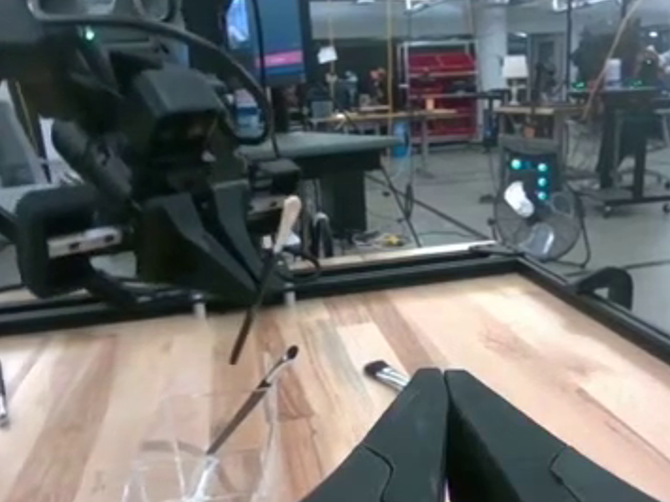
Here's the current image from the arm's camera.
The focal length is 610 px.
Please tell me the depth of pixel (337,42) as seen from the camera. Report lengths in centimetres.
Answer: Around 453.8 cm.
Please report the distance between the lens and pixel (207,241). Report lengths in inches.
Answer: Around 13.8 in.
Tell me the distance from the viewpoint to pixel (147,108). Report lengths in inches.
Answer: Around 13.8 in.
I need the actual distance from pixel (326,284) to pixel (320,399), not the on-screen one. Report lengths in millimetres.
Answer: Around 269 mm.
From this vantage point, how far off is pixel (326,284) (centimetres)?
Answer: Around 75.8 cm.
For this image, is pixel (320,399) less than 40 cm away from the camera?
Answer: No.
